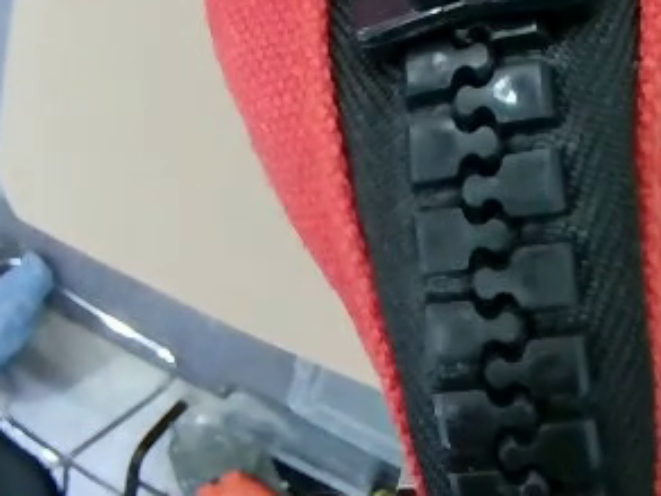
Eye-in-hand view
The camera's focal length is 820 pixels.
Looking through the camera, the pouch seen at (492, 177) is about 0.069 meters away.
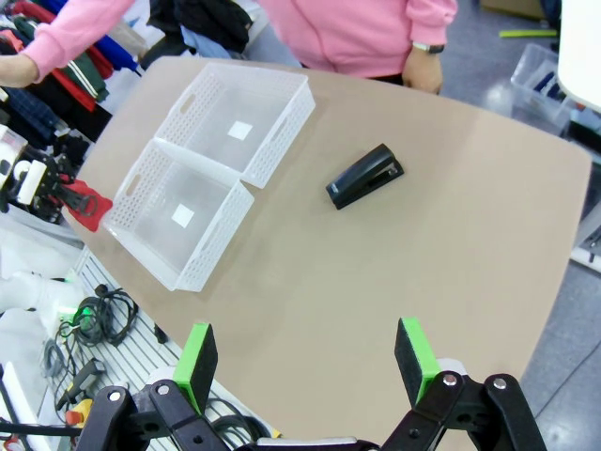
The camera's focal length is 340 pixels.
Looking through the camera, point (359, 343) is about 0.448 meters away.
